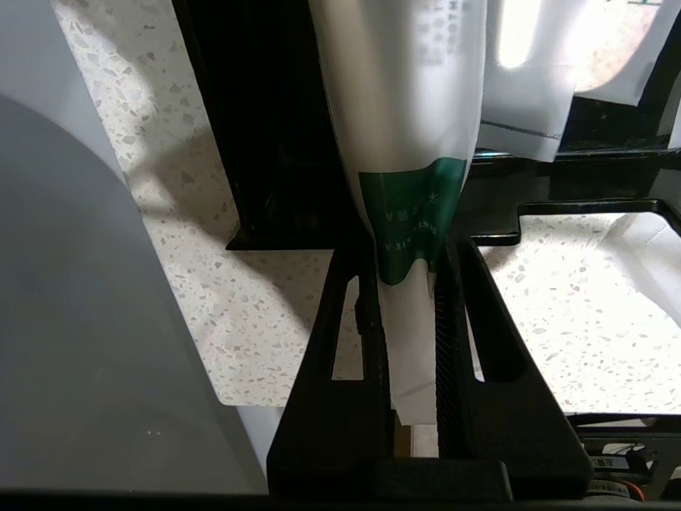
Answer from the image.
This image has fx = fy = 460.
does the point at 455,124 exceed 15cm in distance from the camera No.
Camera distance of the long white packet near 401,106? 9.8cm.
farther from camera: the point at 82,248 or the point at 149,356? The point at 149,356.
